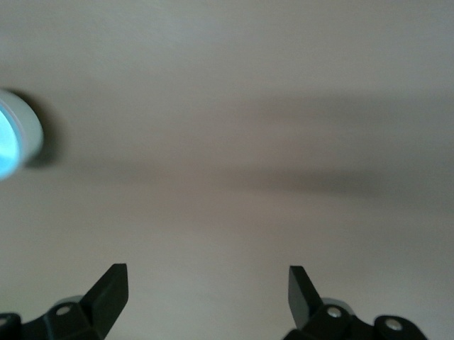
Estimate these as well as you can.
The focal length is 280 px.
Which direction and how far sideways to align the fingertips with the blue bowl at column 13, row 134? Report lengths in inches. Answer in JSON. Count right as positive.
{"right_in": -10.4}
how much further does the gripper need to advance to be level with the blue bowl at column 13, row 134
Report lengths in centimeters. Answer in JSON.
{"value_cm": 20.0}
